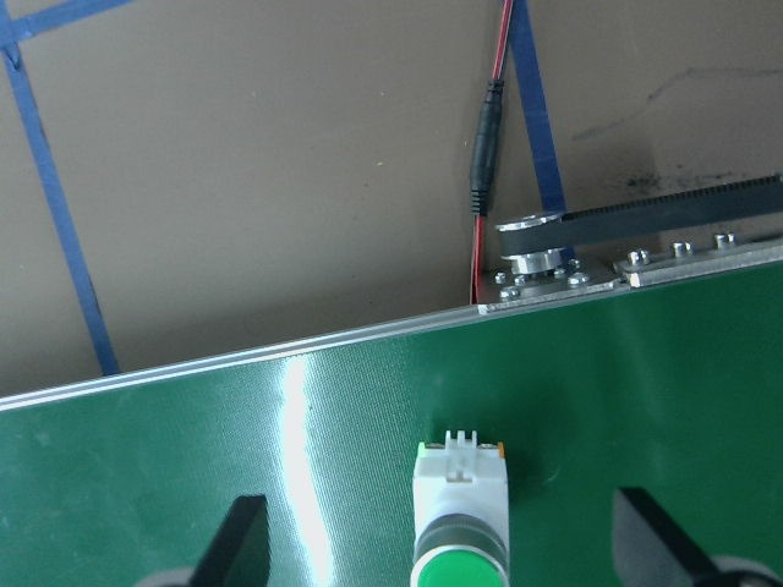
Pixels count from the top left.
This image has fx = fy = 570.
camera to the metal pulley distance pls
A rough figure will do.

about 22 centimetres

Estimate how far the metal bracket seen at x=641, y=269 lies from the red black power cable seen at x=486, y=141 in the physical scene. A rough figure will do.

about 9 centimetres

